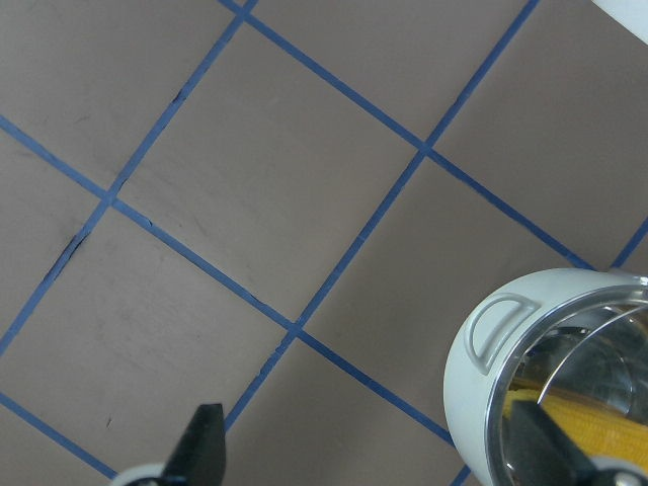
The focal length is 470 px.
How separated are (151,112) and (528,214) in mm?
413

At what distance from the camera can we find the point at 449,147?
0.499m

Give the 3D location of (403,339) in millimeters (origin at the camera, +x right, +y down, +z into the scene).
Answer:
(80, 104, 502)

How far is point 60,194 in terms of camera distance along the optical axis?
1.605 feet

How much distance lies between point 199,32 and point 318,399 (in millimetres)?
407

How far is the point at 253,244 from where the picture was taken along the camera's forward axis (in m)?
0.495

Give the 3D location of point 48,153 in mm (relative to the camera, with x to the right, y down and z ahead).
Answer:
(-293, -93, 488)

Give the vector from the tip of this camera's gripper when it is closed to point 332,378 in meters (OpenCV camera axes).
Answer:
(-0.007, 0.087, 0.340)

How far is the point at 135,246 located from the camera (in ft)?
1.615

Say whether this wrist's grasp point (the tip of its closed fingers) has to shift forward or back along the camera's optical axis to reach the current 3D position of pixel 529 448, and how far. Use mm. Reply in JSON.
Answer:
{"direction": "back", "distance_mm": 29}

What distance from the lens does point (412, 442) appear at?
503 millimetres

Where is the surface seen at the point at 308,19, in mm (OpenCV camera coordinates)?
(-21, -235, 493)

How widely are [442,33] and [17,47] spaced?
1.465 ft

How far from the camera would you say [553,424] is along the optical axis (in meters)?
0.127

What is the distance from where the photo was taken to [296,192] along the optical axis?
0.496 metres

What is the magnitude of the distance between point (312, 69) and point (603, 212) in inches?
13.71

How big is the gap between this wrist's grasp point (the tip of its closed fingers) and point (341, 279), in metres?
0.339

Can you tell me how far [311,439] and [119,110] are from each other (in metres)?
0.402

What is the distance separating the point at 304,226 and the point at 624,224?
1.133 ft

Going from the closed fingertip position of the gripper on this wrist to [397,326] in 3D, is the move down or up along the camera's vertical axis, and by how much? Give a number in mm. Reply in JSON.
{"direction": "down", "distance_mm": 32}

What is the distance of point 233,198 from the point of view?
494 millimetres

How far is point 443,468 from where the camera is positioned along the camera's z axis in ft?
1.656
